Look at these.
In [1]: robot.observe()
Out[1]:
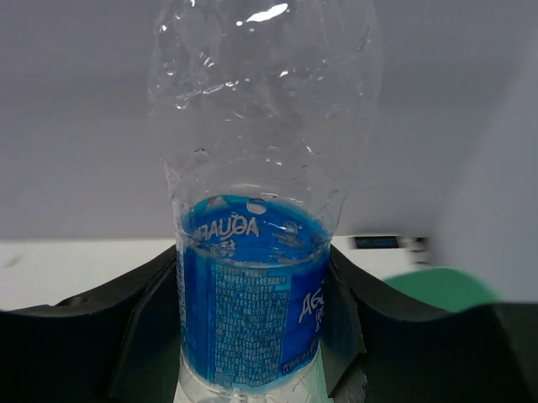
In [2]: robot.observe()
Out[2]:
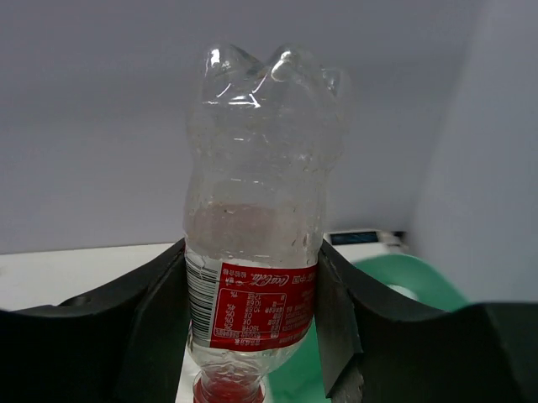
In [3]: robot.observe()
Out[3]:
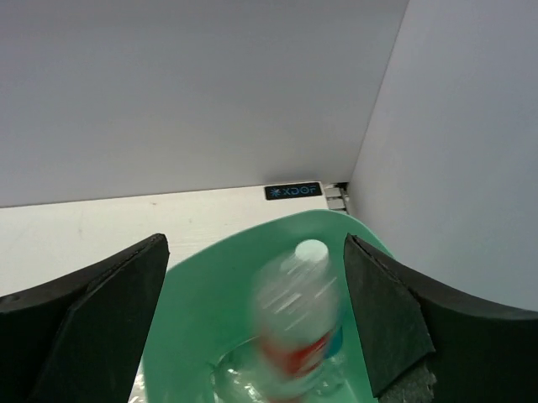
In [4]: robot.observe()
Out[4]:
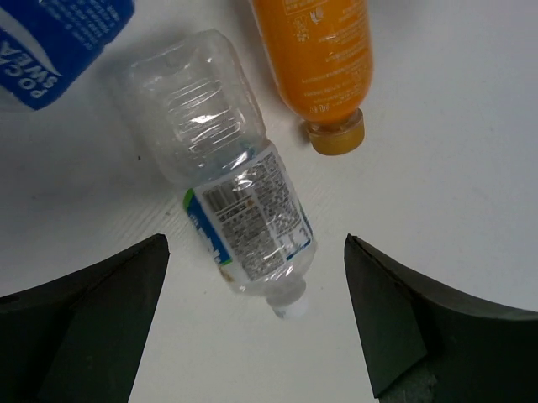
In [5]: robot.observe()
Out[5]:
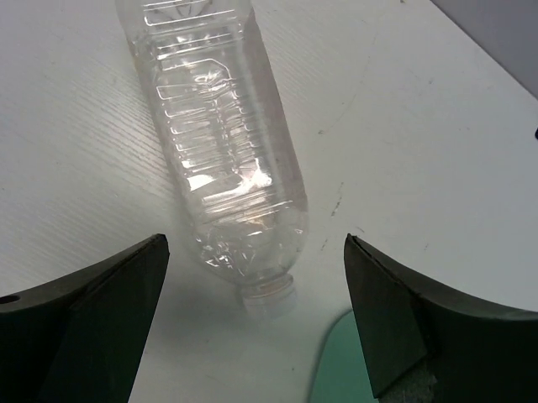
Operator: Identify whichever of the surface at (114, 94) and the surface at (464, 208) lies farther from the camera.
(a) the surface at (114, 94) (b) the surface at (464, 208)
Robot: b
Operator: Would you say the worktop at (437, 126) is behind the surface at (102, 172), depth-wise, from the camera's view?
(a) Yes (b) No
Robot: a
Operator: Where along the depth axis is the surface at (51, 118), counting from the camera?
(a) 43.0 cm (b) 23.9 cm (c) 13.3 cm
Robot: b
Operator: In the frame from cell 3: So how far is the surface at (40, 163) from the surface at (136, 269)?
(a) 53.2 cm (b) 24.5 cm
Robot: a
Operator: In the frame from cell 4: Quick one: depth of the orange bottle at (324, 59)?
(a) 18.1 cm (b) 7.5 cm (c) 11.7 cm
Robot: a
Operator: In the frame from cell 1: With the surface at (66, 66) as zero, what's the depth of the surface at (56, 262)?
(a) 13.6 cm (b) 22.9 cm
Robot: b
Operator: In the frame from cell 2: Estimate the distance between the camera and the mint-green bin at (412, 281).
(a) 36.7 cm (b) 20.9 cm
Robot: a
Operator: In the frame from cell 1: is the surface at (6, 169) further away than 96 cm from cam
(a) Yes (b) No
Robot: b
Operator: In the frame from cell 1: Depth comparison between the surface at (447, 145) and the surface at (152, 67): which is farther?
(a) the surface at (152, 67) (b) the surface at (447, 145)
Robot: b
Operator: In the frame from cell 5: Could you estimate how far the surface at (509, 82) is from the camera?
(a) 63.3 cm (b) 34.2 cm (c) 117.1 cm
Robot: b
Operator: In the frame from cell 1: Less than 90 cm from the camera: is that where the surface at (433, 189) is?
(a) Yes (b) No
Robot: a
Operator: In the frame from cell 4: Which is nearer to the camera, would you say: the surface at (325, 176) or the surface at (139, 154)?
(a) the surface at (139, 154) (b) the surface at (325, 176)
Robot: a
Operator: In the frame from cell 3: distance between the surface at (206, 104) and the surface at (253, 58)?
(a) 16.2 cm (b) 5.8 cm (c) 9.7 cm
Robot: c
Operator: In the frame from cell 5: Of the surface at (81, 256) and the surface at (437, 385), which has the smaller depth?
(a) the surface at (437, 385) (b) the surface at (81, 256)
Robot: a
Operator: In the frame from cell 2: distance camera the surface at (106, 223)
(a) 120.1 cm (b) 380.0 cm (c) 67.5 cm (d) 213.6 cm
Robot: c
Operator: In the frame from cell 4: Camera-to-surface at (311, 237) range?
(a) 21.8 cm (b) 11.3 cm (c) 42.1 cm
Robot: a
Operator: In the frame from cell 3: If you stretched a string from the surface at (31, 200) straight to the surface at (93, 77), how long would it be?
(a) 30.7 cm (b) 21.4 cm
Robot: a
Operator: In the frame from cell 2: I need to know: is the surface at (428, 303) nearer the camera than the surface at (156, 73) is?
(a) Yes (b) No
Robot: a
